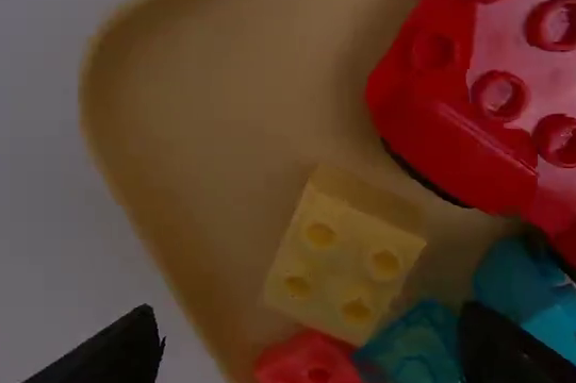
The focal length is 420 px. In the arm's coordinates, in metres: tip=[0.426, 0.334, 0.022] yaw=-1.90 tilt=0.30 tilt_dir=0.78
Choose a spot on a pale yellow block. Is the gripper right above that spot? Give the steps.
Pale yellow block: at (335, 256)
Where the gripper would land: (329, 280)
Error right in the picture: about 0.002 m
Error up in the picture: about 0.008 m
Picture right, in the arm's axes = (cos(yaw), sin(yaw)) = (cos(-1.90), sin(-1.90)) = (-0.323, -0.946)
Picture up, in the arm's axes = (-sin(yaw), cos(yaw)) = (0.946, -0.323)
Move = error right * picture right + error up * picture up = 0.002 * (-0.323, -0.946) + 0.008 * (0.946, -0.323) = (0.007, -0.004) m
Target = tip + move = (0.426, 0.334) + (0.007, -0.004) = (0.433, 0.330) m
Length of the move = sqrt(0.007^2 + (-0.004)^2) = 0.008 m
Lined up (within 0.02 m)? 0.008 < 0.02, so yes
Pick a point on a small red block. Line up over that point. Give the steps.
Small red block: at (314, 379)
Where the gripper would land: (329, 280)
Error right in the picture: about -0.007 m
Error up in the picture: about -0.041 m
Picture right, in the arm's axes = (cos(yaw), sin(yaw)) = (cos(-1.90), sin(-1.90)) = (-0.323, -0.946)
Picture up, in the arm's axes = (-sin(yaw), cos(yaw)) = (0.946, -0.323)
Move = error right * picture right + error up * picture up = -0.007 * (-0.323, -0.946) + (-0.041) * (0.946, -0.323) = (-0.037, 0.020) m
Target = tip + move = (0.426, 0.334) + (-0.037, 0.020) = (0.389, 0.354) m
Length of the move = sqrt((-0.037)^2 + 0.020^2) = 0.042 m
Lined up before the move (within 0.02 m)? 0.042 >= 0.02, so no
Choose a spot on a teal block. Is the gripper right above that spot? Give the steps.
Teal block: at (415, 362)
Where the gripper would land: (329, 280)
Error right in the picture: about 0.025 m
Error up in the picture: about -0.029 m
Picture right, in the arm's axes = (cos(yaw), sin(yaw)) = (cos(-1.90), sin(-1.90)) = (-0.323, -0.946)
Picture up, in the arm's axes = (-sin(yaw), cos(yaw)) = (0.946, -0.323)
Move = error right * picture right + error up * picture up = 0.025 * (-0.323, -0.946) + (-0.029) * (0.946, -0.323) = (-0.036, -0.014) m
Target = tip + move = (0.426, 0.334) + (-0.036, -0.014) = (0.390, 0.320) m
Length of the move = sqrt((-0.036)^2 + (-0.014)^2) = 0.039 m
Lined up (within 0.02 m)? 0.039 >= 0.02, so no
